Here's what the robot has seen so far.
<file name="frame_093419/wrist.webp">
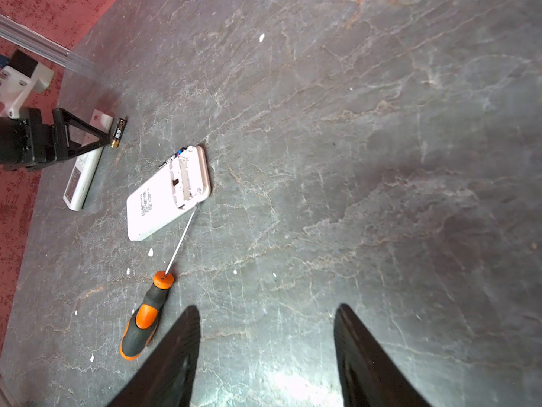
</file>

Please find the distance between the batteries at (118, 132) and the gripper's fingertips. approximately 37.3 cm
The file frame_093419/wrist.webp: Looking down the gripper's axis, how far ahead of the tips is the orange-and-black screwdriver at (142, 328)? approximately 8.7 cm
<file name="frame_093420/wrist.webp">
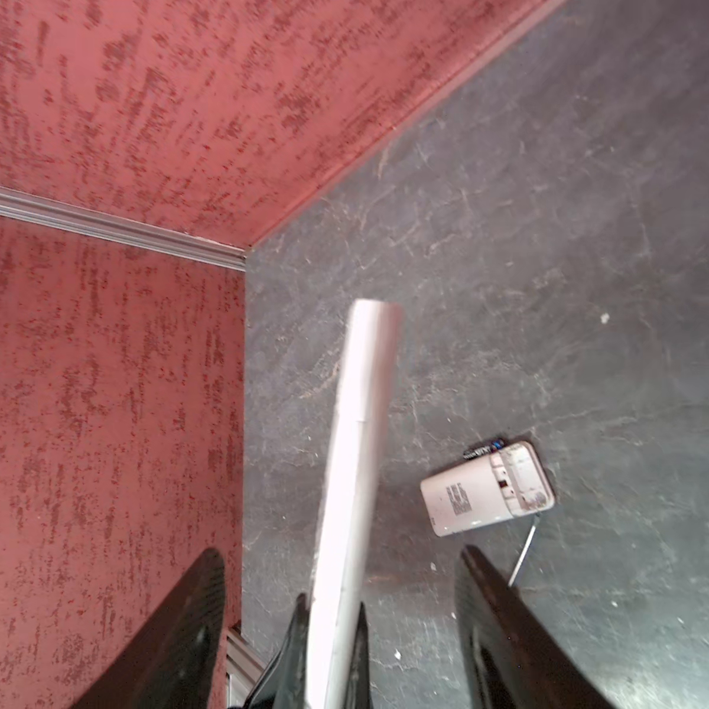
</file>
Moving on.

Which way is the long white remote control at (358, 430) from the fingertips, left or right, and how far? 1.0 cm to the right
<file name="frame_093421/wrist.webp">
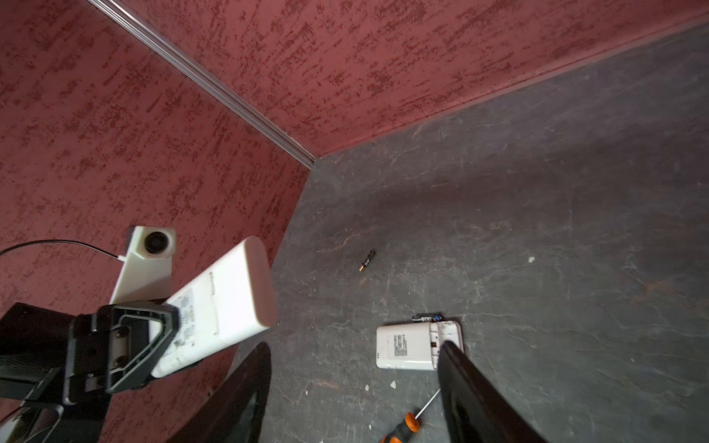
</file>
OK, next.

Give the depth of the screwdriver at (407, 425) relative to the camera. approximately 30.6 cm
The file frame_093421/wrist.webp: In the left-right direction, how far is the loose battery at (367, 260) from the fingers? 3.8 cm to the right
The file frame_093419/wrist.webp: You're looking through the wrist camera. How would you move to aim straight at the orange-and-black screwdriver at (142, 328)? 10.9 cm to the left; 13.3 cm down
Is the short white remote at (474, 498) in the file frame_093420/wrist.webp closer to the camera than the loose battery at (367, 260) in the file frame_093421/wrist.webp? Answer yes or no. yes
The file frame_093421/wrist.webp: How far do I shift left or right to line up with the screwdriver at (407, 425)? 7.1 cm to the right
